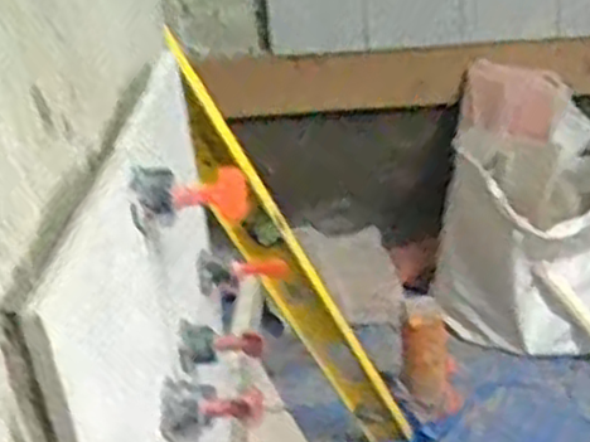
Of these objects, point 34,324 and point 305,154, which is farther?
point 305,154

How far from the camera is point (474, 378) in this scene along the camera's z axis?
1305mm

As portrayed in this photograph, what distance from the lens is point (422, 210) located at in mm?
1573

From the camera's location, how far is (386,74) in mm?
1561

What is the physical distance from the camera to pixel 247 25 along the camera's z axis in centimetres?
149.5

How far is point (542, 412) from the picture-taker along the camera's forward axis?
50.01 inches

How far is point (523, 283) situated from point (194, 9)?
0.67 meters

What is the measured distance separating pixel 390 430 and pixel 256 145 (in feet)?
2.10

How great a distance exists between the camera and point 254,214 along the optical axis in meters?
0.92

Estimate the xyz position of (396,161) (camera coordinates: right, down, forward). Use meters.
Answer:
(0.171, -0.099, 1.568)

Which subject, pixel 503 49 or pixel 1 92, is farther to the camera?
pixel 503 49

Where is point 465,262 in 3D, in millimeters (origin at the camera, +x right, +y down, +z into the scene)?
(259, 63, 1400)

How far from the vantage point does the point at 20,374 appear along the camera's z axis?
37.4 cm

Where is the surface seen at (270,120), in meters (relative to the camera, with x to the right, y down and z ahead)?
(-0.041, -0.174, 1.635)

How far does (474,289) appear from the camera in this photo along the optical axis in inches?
55.96

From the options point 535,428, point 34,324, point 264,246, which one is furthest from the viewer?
point 535,428

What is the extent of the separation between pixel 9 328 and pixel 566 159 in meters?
1.19

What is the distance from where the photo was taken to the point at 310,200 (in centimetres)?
171.2

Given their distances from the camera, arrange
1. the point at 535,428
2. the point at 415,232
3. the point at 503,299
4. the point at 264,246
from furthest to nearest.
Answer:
the point at 415,232 > the point at 503,299 > the point at 535,428 > the point at 264,246

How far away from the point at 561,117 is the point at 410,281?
400 mm

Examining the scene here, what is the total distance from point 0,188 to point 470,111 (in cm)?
115.4

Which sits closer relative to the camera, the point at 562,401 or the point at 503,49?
the point at 562,401

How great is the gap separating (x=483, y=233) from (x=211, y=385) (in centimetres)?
83.1
